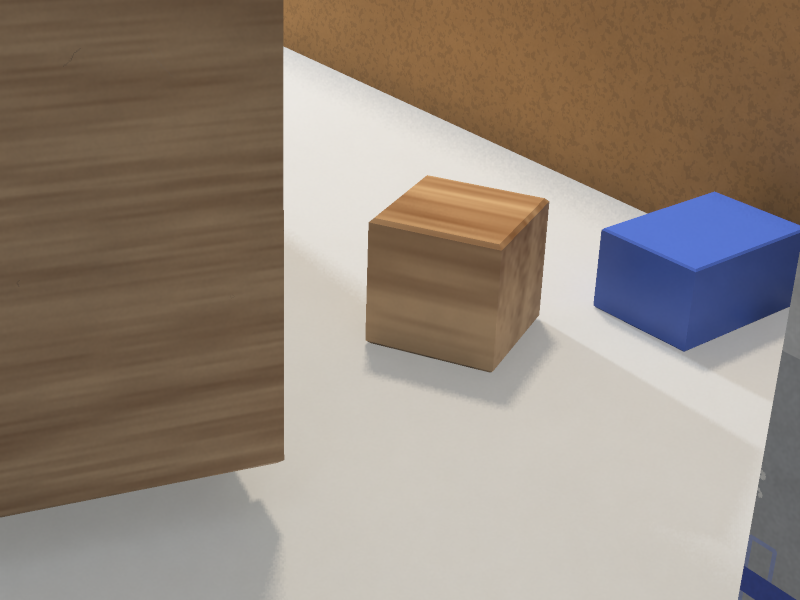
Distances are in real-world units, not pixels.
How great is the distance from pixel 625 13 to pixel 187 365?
19.5cm

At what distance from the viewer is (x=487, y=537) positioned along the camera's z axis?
25.3 centimetres

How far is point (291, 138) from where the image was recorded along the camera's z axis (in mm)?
436

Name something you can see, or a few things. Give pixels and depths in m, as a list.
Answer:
- block (455, 271): 0.299 m

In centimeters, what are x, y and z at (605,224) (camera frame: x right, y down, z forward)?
(5.6, -2.1, 38.3)

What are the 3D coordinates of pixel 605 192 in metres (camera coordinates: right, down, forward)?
(0.059, -0.031, 0.403)

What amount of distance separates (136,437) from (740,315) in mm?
155

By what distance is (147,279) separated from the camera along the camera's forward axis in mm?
225

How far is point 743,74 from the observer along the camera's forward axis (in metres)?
0.35

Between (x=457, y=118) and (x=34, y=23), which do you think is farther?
(x=457, y=118)

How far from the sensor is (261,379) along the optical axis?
24.2cm

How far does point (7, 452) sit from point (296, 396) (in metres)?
0.08

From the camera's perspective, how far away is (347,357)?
12.24 inches

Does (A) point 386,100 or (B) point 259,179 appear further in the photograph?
(A) point 386,100

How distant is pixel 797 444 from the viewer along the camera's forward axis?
19.5cm

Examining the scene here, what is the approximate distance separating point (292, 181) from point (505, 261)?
122 mm

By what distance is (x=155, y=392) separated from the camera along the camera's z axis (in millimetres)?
235

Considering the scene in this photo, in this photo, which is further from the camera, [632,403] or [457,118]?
[457,118]
